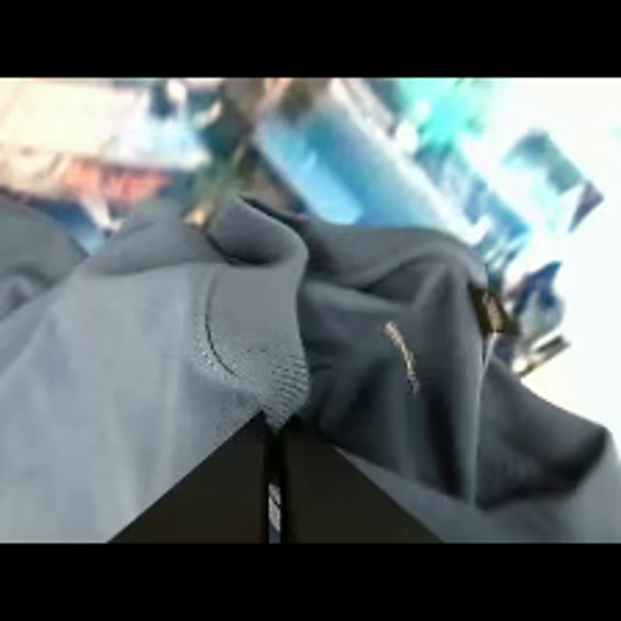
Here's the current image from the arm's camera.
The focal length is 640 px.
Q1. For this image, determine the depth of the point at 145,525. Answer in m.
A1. I'd estimate 0.13 metres.

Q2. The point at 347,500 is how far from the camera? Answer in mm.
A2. 136 millimetres or so.

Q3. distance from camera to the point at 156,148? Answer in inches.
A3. Around 11 inches.

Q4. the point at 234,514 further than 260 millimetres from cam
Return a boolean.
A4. False

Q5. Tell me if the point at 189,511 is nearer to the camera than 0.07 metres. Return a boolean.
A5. False

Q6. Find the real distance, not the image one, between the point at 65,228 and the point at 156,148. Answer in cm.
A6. That's roughly 7 centimetres.

